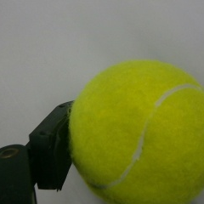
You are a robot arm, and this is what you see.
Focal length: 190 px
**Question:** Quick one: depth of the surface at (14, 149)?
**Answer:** 6.9 centimeters

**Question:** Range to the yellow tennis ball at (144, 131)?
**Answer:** 5.8 centimeters

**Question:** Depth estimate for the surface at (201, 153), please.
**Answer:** 5.9 centimeters

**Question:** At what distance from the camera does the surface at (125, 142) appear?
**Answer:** 5.9 centimeters

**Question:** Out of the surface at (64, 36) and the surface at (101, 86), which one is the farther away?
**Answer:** the surface at (64, 36)

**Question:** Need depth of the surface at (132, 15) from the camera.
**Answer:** 14.0 centimeters

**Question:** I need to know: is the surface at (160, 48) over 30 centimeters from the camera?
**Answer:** no

